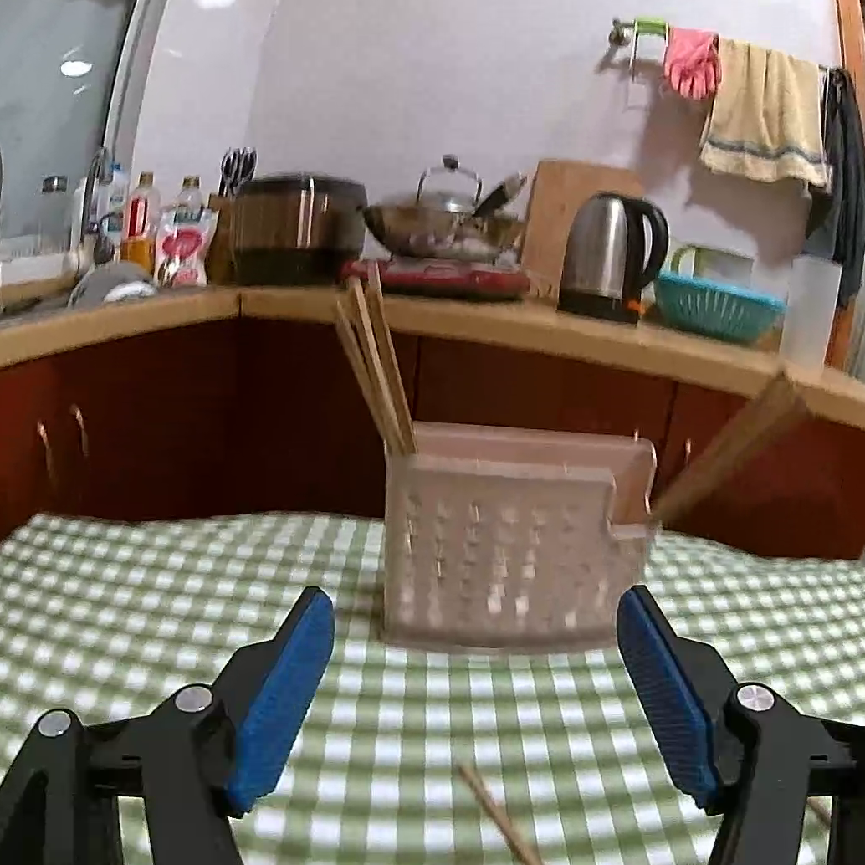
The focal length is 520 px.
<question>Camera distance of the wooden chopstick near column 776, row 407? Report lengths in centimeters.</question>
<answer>26.8 cm</answer>
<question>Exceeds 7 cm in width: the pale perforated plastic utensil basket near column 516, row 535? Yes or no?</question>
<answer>yes</answer>
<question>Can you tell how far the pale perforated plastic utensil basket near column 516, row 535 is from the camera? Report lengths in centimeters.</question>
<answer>31.3 cm</answer>
